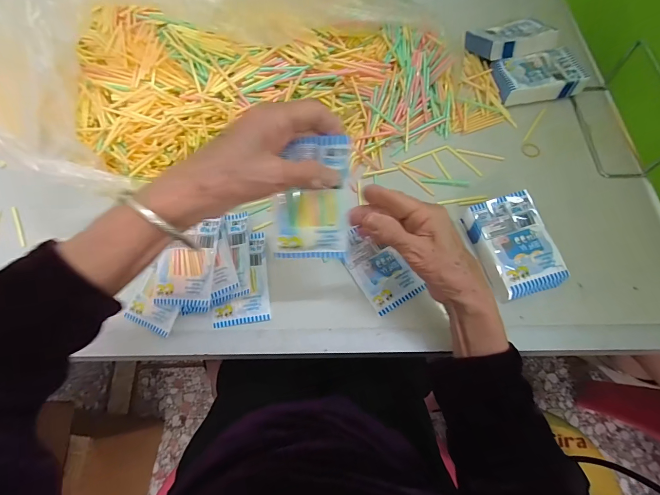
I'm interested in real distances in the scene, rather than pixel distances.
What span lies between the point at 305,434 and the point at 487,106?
0.47 metres

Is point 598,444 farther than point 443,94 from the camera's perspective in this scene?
Yes

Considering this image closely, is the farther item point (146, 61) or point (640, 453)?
point (640, 453)

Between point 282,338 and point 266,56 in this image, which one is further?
point 266,56

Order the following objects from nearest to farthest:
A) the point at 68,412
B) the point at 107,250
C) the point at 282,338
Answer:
the point at 107,250 < the point at 282,338 < the point at 68,412

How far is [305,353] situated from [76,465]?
491mm

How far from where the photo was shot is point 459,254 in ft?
0.91

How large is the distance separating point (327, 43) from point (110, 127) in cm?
29.6

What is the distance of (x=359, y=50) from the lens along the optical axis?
46.5cm

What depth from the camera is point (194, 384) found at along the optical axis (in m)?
0.84

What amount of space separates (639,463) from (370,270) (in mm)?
826

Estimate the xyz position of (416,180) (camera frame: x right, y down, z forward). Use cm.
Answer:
(10.9, -8.4, 42.5)

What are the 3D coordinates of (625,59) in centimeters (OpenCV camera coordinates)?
(37.2, -23.6, 42.6)

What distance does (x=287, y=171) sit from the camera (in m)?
0.23

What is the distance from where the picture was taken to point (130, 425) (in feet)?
2.65

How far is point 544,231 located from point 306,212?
0.26 m

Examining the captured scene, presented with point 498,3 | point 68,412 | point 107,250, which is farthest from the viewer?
point 498,3

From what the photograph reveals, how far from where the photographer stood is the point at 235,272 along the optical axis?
1.202 feet

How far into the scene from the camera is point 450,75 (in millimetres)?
467

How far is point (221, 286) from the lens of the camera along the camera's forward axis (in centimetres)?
36.4

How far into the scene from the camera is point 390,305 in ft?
1.20

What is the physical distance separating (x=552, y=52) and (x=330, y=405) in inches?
22.12

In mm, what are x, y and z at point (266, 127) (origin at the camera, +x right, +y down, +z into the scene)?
(-42, -80, 227)
